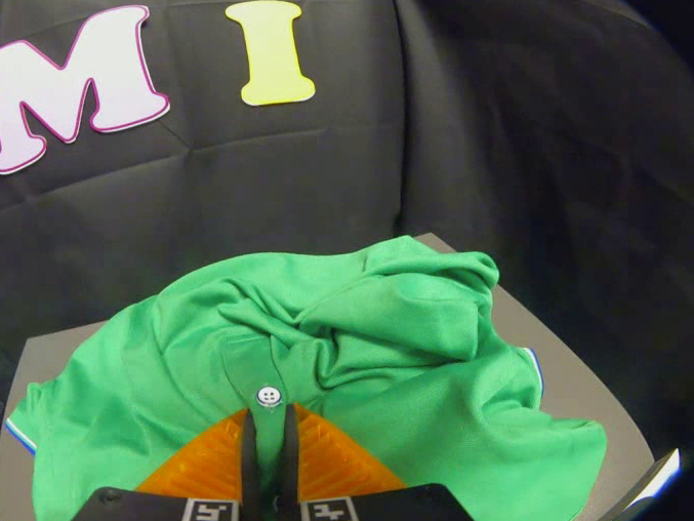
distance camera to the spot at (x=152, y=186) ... 21.1 in
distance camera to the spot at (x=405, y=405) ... 5.2 in
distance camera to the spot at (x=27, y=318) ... 18.0 in
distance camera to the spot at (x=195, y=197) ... 23.6 in
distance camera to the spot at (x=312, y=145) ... 26.8 in
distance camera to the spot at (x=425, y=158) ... 30.4 in
